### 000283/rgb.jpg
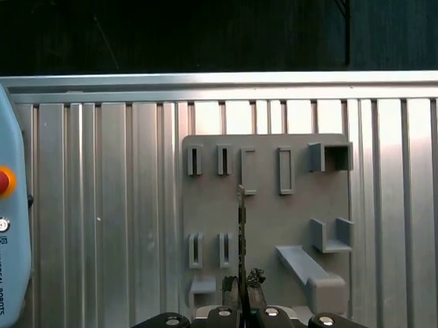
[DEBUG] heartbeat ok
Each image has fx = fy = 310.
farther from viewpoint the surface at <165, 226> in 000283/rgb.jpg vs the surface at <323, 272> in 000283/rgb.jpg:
the surface at <165, 226> in 000283/rgb.jpg
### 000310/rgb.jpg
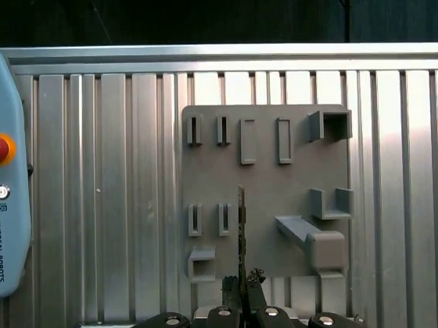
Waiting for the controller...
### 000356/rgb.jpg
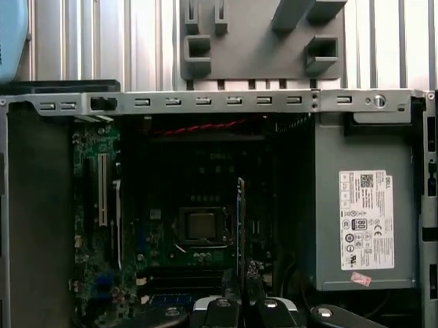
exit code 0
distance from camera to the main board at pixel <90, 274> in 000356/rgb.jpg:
38 cm
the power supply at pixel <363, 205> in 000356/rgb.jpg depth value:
24 cm
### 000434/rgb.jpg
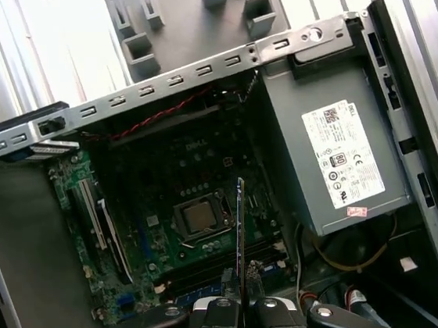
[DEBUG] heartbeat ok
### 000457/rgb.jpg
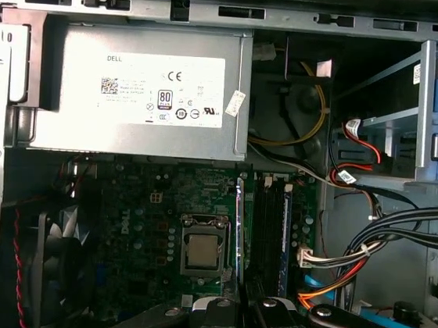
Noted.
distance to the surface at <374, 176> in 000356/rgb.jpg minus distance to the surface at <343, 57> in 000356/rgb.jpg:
-16 cm
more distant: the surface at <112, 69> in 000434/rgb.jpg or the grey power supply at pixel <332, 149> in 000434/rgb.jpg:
the surface at <112, 69> in 000434/rgb.jpg
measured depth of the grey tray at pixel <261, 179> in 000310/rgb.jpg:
39 cm
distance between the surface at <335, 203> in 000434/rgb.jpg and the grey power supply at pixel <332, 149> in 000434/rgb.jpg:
4 cm
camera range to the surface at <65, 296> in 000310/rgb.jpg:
39 cm
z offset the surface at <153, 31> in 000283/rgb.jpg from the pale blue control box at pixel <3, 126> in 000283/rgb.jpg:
86 cm
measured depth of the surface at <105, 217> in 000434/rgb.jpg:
31 cm
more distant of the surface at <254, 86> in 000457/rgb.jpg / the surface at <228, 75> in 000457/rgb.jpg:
the surface at <254, 86> in 000457/rgb.jpg
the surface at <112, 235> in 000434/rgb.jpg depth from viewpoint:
31 cm
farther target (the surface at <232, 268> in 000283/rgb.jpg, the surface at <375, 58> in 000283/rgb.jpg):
the surface at <375, 58> in 000283/rgb.jpg
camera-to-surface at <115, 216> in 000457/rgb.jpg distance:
33 cm
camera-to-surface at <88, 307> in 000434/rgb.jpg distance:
36 cm
